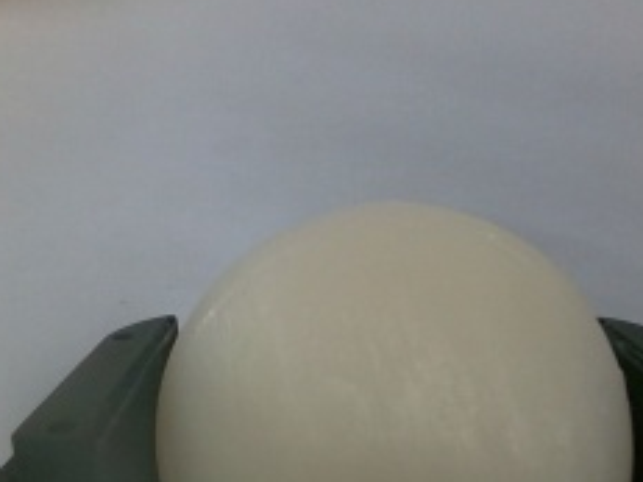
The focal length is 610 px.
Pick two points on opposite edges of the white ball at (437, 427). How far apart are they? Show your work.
Actual size ~ 6.1 cm
Edges: (160, 427), (627, 427)
Apparent size = 627 - 160 = 467 px
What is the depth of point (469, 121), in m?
0.14
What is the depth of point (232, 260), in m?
0.13
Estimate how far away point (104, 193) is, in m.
0.14
